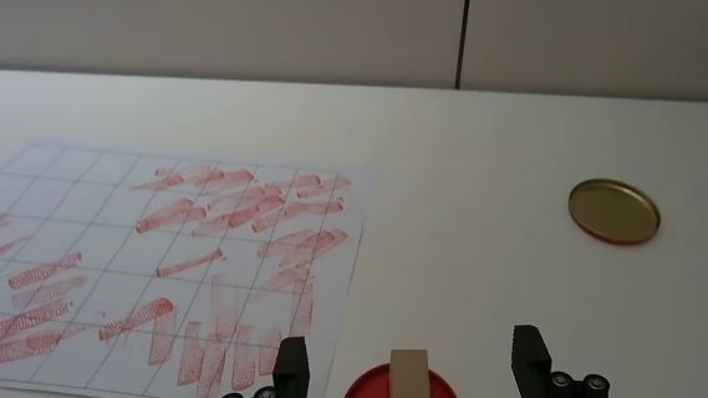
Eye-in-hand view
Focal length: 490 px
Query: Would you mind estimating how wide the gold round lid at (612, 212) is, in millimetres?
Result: Approximately 66 millimetres.
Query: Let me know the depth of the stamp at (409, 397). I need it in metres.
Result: Approximately 0.226 metres.
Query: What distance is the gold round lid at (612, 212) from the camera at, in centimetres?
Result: Approximately 36.2 centimetres.
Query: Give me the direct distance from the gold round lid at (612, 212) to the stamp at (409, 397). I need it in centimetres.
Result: Approximately 22.4 centimetres.
